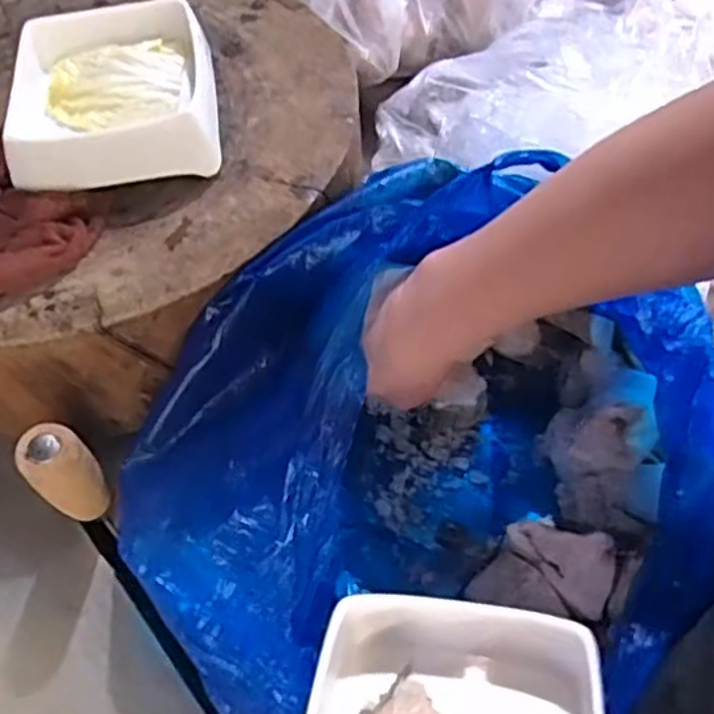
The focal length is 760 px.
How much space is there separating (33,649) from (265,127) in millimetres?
354

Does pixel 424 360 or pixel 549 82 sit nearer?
pixel 424 360

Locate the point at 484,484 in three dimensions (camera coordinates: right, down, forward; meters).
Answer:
(0.080, 0.080, 0.477)

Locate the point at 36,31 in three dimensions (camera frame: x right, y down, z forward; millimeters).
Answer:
(-223, -226, 531)

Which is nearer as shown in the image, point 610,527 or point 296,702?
point 296,702

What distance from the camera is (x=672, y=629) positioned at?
34.3cm

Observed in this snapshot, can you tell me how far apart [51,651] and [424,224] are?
0.320m

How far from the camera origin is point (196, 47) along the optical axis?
0.539 meters

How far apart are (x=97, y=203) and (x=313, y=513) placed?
0.784 feet

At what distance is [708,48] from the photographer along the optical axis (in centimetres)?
62.4

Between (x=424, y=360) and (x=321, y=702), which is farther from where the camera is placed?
(x=424, y=360)

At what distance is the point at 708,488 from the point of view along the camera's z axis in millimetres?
366

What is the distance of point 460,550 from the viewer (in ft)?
1.473

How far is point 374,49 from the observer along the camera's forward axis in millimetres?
624

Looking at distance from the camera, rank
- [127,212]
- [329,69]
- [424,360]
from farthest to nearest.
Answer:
[329,69]
[127,212]
[424,360]

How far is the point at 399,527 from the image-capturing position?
1.513ft

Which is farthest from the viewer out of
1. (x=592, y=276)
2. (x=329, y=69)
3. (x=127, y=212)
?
(x=329, y=69)

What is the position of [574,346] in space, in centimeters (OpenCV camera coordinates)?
(13.5, -0.7, 47.1)

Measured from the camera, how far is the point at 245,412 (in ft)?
1.494

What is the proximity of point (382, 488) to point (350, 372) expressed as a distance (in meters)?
0.101

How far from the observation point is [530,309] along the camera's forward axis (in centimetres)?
37.8

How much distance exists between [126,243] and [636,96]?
318 mm

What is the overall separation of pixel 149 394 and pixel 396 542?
181mm
